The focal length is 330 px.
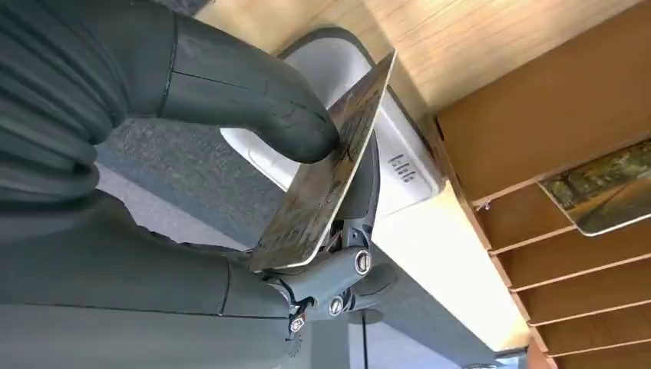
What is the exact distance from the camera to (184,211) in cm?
149.6

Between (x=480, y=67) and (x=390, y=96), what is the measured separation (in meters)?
0.057

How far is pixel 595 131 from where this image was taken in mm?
135

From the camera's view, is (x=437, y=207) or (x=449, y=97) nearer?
(x=449, y=97)

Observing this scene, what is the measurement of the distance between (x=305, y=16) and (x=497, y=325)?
1.559 feet

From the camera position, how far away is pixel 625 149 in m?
0.129

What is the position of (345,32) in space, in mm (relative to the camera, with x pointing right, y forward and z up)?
(9, 158, 73)

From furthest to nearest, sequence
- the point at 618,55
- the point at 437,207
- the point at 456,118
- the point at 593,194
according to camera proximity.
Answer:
the point at 437,207, the point at 456,118, the point at 618,55, the point at 593,194

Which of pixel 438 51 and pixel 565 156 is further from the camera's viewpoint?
pixel 438 51

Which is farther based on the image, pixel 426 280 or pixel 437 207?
pixel 426 280

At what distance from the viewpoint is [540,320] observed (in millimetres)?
174

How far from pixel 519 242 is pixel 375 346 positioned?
10.427 feet

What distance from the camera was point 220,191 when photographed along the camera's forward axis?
1.393m

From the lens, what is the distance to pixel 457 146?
0.580 ft

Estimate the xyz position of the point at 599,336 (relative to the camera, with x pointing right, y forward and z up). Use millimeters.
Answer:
(145, 175, -79)

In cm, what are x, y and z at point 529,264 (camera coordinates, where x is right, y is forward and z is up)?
(10.5, 17.0, -4.0)

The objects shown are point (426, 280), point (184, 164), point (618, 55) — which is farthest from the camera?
point (184, 164)

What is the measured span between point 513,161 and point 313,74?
10.2cm

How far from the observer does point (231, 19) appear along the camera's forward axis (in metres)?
0.161

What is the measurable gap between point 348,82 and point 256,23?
5.4 cm

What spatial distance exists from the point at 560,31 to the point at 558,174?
8.0 centimetres

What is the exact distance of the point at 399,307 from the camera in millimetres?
2306

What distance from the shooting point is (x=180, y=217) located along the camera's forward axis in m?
1.529
